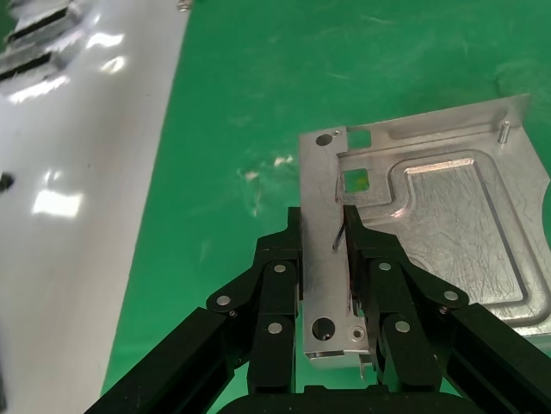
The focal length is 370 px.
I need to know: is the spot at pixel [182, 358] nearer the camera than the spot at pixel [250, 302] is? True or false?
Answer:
True
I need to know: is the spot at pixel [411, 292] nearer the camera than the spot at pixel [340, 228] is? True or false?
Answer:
True
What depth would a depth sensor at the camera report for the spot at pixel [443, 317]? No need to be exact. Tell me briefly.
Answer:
The depth is 0.10 m.
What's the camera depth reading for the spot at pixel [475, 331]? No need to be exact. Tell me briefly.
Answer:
Depth: 0.09 m.
